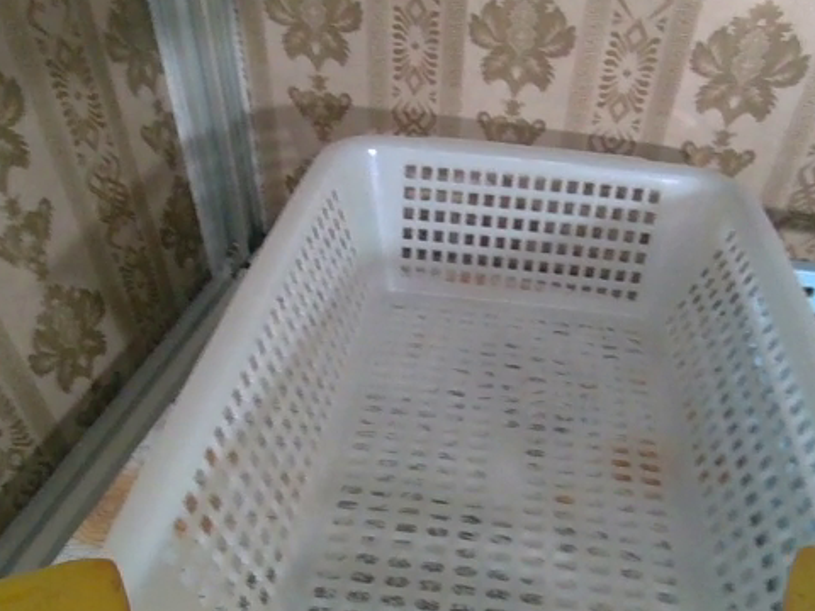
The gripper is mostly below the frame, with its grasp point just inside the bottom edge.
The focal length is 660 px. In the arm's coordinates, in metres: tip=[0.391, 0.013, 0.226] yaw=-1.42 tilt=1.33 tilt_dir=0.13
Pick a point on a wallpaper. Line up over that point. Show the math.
Wallpaper: at (50, 246)
Where the gripper would land: below the picture
Error right in the picture ≈ -0.220 m
Error up in the picture ≈ 0.275 m
Picture right, in the arm's axes = (cos(yaw), sin(yaw)) = (cos(-1.42), sin(-1.42)) = (0.150, -0.989)
Picture up, in the arm's axes = (-sin(yaw), cos(yaw)) = (0.989, 0.150)
Move = error right * picture right + error up * picture up = -0.220 * (0.150, -0.989) + 0.275 * (0.989, 0.150) = (0.239, 0.259) m
Target = tip + move = (0.391, 0.013) + (0.239, 0.259) = (0.630, 0.272) m
Distance to move = sqrt(0.239^2 + 0.259^2) = 0.352 m
Already lined up (within 0.02 m)? 0.352 >= 0.02, so no
